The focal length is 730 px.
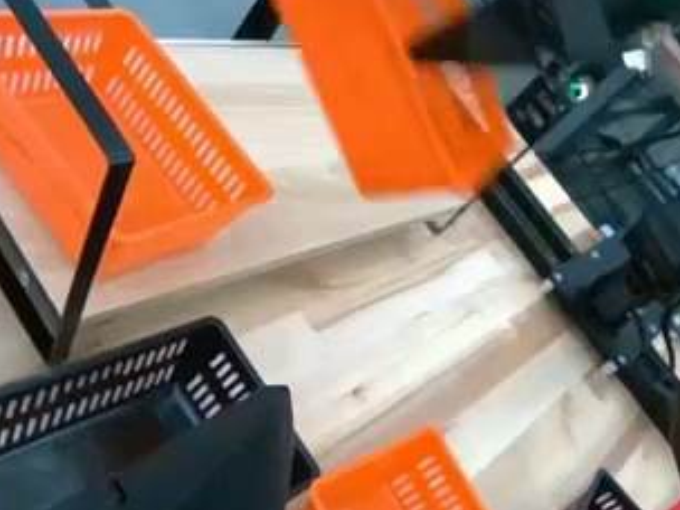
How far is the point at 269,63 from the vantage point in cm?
63.2

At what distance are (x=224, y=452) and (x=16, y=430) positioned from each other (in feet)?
1.049

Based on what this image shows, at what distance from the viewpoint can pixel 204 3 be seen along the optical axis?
2309mm

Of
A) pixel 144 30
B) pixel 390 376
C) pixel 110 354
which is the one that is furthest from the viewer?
pixel 390 376

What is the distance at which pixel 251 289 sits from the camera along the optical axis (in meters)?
0.531

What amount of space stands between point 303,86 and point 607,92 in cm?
187.5

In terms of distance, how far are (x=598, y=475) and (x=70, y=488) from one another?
0.385 m

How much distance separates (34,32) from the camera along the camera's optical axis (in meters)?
0.302

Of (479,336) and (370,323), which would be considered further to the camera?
(479,336)

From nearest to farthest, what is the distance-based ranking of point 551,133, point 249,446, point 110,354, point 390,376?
point 249,446 < point 110,354 < point 390,376 < point 551,133

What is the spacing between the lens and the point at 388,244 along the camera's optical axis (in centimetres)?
65.5

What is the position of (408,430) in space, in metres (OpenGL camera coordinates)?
(0.052, -0.131, -0.531)

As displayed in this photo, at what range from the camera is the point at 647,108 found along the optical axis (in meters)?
2.800

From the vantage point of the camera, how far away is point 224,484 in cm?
7.9

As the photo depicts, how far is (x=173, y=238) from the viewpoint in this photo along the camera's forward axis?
39.7 centimetres

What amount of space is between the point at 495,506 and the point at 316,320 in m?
0.196

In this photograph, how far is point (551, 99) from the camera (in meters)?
2.788

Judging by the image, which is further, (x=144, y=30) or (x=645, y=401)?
(x=645, y=401)

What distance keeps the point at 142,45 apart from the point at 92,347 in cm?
18.4

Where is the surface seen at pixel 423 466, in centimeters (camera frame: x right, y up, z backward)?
(5.6, -14.0, -47.1)

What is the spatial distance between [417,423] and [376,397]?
3.9 centimetres

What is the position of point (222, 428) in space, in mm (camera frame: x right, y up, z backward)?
(-14, -21, -90)

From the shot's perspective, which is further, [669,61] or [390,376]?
[669,61]
